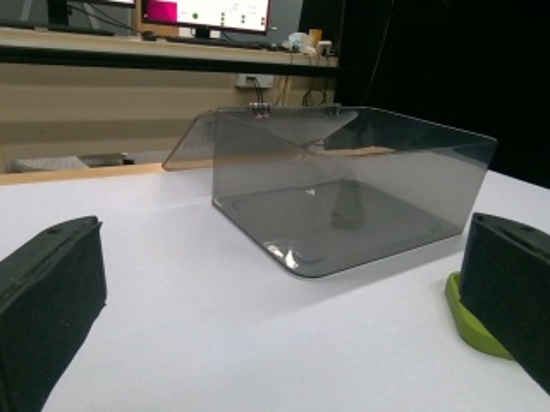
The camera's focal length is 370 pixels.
Estimate how far from the lens the surface at (430, 78) is. (in m) Number only. Answer: 1.56
At what distance from the camera does the surface at (368, 193) appear (m)? Number only. Answer: 0.28
Tell me the distance from the viewpoint to the surface at (227, 145). (in m) Number only. Answer: 0.34
Is the separation between the surface at (327, 19) and the camera under 4 m? Return a boolean. Answer: True
Out of the surface at (421, 26) and the surface at (468, 357), which is closer in? Answer: surface at (468, 357)
The surface at (102, 146) is how far from the camera (m)? Number only. Answer: 1.41
